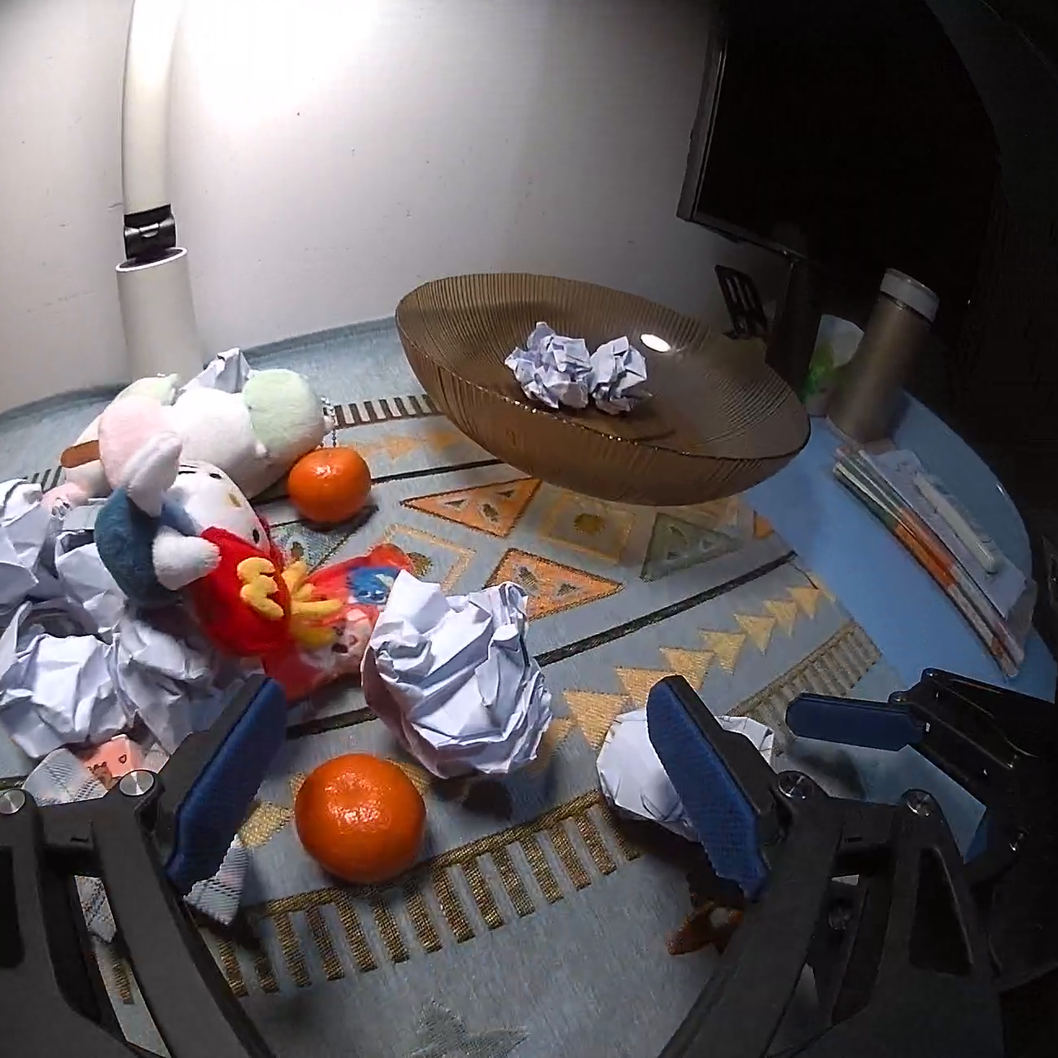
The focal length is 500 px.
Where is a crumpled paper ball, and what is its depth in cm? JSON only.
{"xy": [461, 680], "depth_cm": 13.9}
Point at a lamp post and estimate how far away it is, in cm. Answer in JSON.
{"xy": [150, 268], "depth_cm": 20.8}
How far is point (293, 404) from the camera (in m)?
0.227
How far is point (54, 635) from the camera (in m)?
0.143
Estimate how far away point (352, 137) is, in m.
0.260
